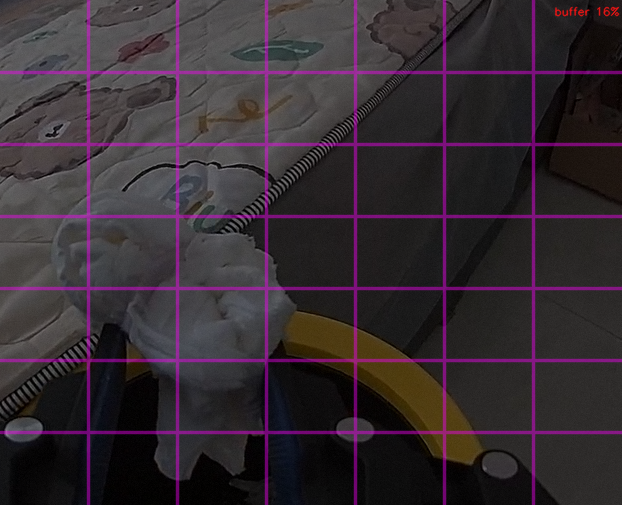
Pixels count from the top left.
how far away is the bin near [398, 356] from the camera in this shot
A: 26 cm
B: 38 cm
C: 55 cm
A
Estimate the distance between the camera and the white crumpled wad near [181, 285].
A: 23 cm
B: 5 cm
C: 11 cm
C
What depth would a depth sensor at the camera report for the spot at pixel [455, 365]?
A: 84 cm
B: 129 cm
A
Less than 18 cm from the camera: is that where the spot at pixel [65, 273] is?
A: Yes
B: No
A
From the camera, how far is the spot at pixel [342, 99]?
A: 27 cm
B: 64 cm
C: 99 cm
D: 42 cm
D
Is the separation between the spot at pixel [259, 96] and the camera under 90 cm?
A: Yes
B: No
A
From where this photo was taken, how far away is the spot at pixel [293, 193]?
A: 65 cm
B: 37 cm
B
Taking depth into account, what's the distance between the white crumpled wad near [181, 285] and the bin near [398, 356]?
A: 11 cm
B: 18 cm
B
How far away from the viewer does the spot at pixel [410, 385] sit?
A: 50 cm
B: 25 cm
B
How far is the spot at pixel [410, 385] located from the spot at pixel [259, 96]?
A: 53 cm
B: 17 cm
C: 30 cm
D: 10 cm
C
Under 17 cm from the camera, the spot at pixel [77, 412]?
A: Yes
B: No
A
